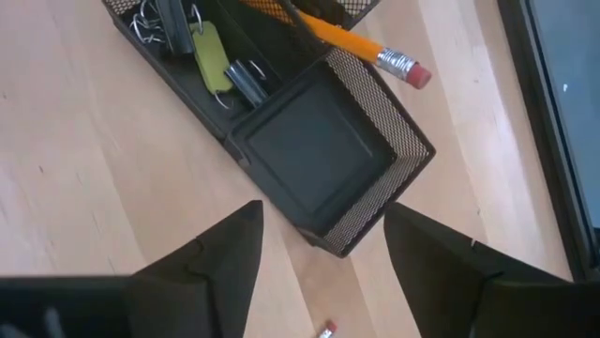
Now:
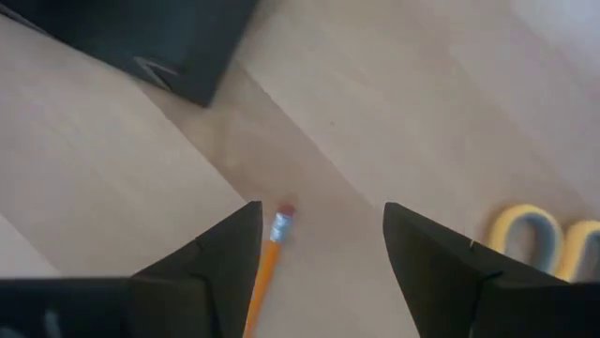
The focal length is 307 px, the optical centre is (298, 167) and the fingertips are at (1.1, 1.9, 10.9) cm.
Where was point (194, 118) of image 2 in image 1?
[298, 246]
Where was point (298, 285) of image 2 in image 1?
out of view
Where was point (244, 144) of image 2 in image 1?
[321, 272]
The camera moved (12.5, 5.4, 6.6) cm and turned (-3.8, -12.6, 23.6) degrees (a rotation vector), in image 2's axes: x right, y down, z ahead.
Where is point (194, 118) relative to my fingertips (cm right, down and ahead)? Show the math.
In image 1: (298, 246)
Lens distortion: small
Without the rotation = (298, 246) rotated by (3.8, 12.6, -23.6) degrees = (393, 207)
Disparity in x = 393 - 194 = 199 px
Pixels from centre = 393 - 298 = 95 px
Depth = (focal length × move right - pixels from centre × move ahead) / disparity = (307 × 12.5 - 95 × 6.6) / 199 = (3837.5 - 627) / 199 = 3210.5 / 199 = 16.1 cm
Right of the camera = (x - centre x) × depth / focal length = (194 - 298) × 16.1 / 307 = -5.5 cm
Down from the camera = (y - centre y) × depth / focal length = (118 - 167) × 16.1 / 307 = -2.6 cm
Offset = (right, down, depth) - fingertips = (-5.5, -2.6, 16.1) - (1.1, 1.9, 10.9) = (-6.6, -4.5, 5.2) cm
Between the fingers? no
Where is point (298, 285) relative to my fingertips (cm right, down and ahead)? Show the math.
In image 1: out of view, so can't triangulate
Depth ≈ 15.9 cm
Right of the camera = (x - centre x) × depth / focal length = (298 - 298) × 15.9 / 307 = 0.0 cm
Down from the camera = (y - centre y) × depth / focal length = (285 - 167) × 15.9 / 307 = 6.1 cm
Offset = (right, down, depth) - fingertips = (0.0, 6.1, 15.9) - (1.1, 1.9, 10.9) = (-1.1, 4.2, 5.0) cm
Between the fingers? no
